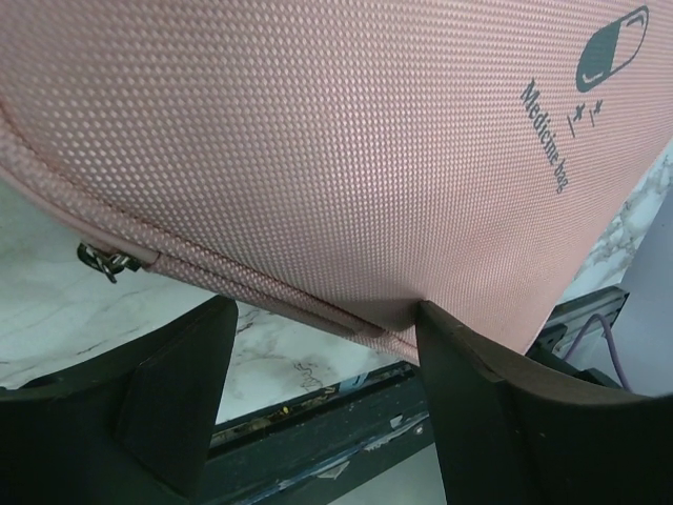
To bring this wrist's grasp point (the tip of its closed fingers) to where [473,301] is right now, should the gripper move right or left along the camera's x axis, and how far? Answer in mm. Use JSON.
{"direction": "right", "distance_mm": 59}

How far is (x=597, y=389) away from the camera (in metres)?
0.070

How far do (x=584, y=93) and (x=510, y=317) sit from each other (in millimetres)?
94

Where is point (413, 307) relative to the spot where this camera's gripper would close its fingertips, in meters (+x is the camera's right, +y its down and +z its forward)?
(0.032, -0.001, -0.006)

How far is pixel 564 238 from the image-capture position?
0.572 feet

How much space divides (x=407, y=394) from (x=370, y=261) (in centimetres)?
29.8

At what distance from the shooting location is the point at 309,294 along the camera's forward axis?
0.393 feet

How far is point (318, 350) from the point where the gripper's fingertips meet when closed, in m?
0.137

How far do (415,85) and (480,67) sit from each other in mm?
22

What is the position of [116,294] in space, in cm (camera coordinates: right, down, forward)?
(-9.7, 1.6, 17.8)

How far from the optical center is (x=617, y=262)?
1.983 feet

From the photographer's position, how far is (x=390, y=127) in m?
0.106

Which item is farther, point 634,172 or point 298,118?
point 634,172

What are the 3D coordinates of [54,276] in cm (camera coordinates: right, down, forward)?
(-11.2, 0.7, 16.0)

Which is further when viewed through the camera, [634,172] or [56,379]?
[634,172]

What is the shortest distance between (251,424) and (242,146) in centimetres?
23.5

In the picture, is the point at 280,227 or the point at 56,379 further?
the point at 280,227

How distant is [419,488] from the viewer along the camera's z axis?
504 millimetres

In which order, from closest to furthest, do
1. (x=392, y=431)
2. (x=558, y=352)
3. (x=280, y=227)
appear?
(x=280, y=227) < (x=392, y=431) < (x=558, y=352)

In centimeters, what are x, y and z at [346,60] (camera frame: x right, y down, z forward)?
(0.2, -4.5, 9.4)

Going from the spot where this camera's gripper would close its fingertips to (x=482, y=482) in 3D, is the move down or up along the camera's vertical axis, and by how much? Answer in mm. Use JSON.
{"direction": "down", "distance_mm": 25}

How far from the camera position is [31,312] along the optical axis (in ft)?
0.529

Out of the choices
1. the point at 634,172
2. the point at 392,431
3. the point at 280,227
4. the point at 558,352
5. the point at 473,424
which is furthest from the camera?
the point at 558,352

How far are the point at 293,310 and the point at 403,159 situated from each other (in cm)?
5.2

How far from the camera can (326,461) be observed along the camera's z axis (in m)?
0.350

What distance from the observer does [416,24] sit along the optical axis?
0.322 ft

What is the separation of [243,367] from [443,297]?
0.469ft
